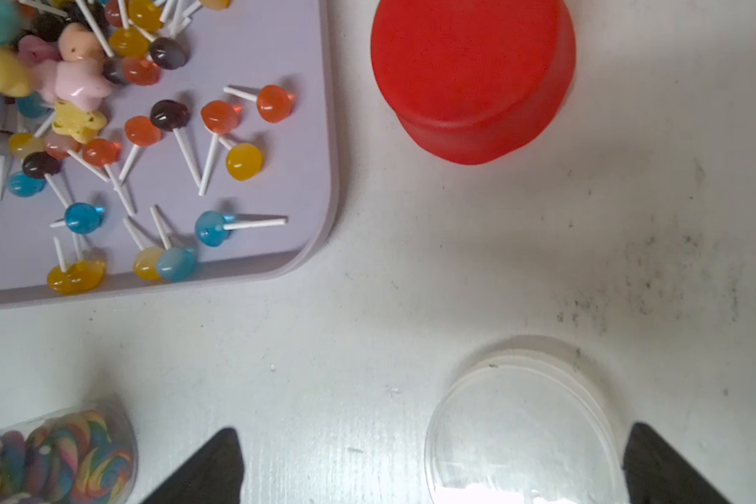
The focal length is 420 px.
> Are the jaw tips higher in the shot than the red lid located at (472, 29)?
No.
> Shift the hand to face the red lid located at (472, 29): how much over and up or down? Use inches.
Shift it 1 in to the right and 3 in up.
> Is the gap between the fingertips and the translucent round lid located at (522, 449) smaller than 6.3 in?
yes
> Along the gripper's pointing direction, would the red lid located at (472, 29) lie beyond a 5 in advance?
no
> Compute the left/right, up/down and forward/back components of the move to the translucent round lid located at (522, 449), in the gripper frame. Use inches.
The TCP reaches the translucent round lid located at (522, 449) after a tool-frame translation of 1 in to the right, 2 in down and 1 in forward.
